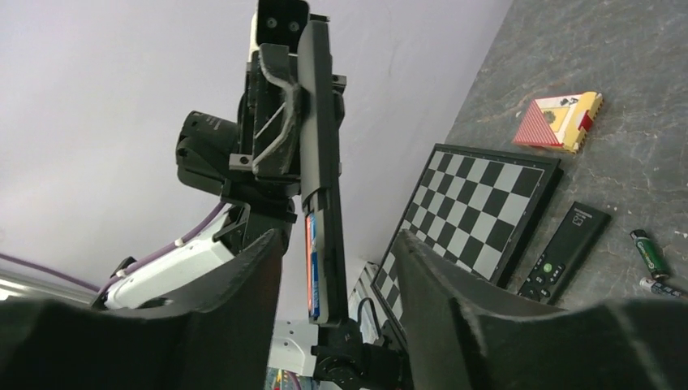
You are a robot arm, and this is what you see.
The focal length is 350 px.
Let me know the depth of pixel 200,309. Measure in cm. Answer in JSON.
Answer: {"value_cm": 6.8}
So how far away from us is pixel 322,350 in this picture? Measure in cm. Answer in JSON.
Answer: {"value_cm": 46.2}
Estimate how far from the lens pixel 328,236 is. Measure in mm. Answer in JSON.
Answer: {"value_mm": 145}
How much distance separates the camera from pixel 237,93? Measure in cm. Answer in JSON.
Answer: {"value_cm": 68.4}
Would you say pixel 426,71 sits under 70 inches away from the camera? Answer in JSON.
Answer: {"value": true}
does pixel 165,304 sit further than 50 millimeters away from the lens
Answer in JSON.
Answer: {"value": true}
